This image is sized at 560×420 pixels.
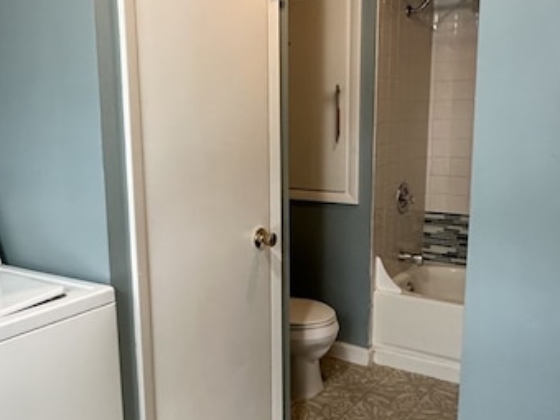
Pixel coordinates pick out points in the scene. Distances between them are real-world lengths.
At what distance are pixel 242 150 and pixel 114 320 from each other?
2.41 ft

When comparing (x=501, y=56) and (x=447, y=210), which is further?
(x=447, y=210)

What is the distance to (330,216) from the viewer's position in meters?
3.07

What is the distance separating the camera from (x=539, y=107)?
119 cm

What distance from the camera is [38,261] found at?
1608mm

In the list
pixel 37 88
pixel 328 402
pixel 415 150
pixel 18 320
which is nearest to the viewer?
pixel 18 320

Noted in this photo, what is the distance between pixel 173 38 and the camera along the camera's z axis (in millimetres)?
1601

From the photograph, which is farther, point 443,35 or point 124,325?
point 443,35

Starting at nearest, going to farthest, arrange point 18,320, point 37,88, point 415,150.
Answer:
point 18,320
point 37,88
point 415,150

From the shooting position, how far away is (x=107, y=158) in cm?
142

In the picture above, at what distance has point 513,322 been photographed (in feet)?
4.19

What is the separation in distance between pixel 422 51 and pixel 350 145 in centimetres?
87

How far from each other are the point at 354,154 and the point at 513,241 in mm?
1705

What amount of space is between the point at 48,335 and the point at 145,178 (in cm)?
50

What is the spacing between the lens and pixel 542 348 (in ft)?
4.12

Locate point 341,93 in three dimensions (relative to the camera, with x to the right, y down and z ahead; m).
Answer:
(0.30, -0.58, 2.90)

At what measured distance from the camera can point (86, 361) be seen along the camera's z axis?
1.36m

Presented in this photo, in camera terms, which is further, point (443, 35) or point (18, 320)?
point (443, 35)

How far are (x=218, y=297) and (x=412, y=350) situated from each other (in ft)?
4.91

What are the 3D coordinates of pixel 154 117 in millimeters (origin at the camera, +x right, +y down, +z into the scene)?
(-352, -256, 1556)

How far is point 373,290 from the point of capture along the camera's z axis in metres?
3.05

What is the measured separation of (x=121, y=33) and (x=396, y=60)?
1.94m

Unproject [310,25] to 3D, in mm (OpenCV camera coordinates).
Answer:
(145, -937, 2933)
